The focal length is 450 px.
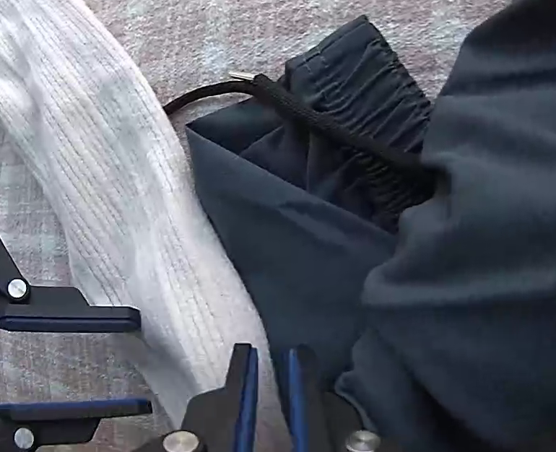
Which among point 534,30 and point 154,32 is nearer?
point 534,30

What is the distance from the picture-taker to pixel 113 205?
18.9 cm

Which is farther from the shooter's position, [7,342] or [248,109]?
[7,342]

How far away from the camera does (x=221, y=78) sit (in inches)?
7.60

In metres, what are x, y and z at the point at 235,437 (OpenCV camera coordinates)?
(-0.008, 0.042, 0.082)

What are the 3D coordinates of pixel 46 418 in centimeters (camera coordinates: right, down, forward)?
(-9.0, 7.4, 14.4)

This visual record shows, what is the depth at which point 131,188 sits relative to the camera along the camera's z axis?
186mm

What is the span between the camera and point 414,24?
0.16 m

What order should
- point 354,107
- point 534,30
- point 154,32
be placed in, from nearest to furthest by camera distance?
point 534,30 → point 354,107 → point 154,32

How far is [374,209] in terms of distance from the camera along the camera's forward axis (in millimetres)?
147

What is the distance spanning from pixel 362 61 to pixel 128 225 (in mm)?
118

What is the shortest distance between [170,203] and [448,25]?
13.1 cm

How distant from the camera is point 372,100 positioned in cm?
15.0

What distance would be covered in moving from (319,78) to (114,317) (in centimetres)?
12.2

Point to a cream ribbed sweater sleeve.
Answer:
(71, 135)

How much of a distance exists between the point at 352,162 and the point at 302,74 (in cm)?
4.0

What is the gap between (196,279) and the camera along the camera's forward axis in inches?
6.49

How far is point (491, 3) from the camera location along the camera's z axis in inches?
5.65
